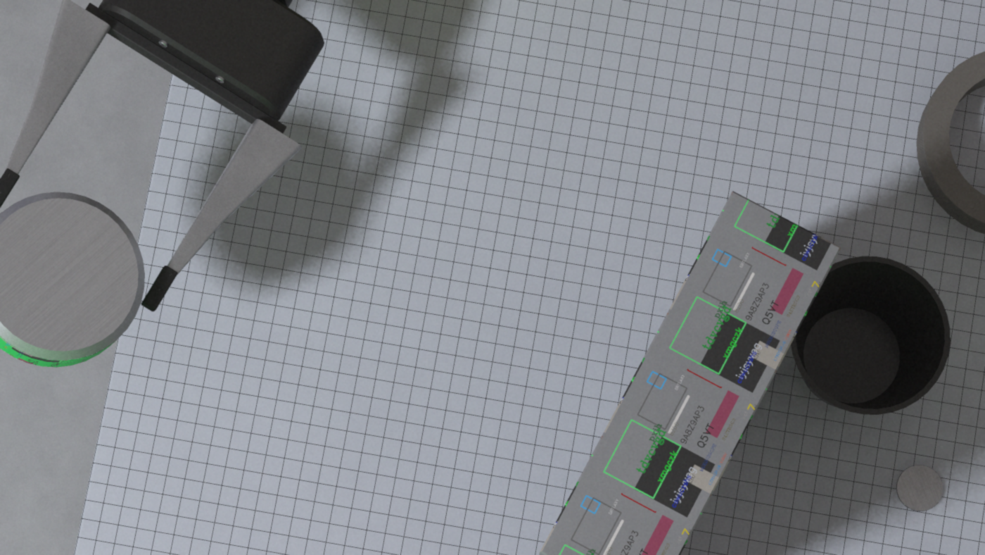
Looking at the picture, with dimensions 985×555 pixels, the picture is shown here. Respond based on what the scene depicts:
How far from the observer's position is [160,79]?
231.3cm

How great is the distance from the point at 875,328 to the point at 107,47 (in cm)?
106.7

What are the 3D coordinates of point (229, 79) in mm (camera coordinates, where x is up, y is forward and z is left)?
(102, 1328, 135)

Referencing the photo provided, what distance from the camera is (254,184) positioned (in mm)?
1334

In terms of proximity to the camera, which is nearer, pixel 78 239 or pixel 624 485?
pixel 624 485

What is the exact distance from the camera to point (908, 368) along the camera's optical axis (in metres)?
1.42

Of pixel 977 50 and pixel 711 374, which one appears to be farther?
pixel 977 50

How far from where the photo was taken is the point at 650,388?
115.4 cm

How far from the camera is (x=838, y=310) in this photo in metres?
1.44

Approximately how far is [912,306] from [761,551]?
0.518 feet

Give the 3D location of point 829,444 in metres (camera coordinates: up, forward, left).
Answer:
(-0.092, 1.432, -0.186)

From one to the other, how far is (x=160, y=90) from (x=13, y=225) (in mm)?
1039

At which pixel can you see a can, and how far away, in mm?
[65, 279], 1287 mm

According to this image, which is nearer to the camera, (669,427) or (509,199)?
(669,427)

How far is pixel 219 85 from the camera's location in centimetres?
133.9

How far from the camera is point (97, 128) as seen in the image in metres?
2.31

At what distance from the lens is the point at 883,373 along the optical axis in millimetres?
1435

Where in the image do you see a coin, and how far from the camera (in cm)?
(919, 488), 142.5 cm

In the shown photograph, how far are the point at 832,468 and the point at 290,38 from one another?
382 mm
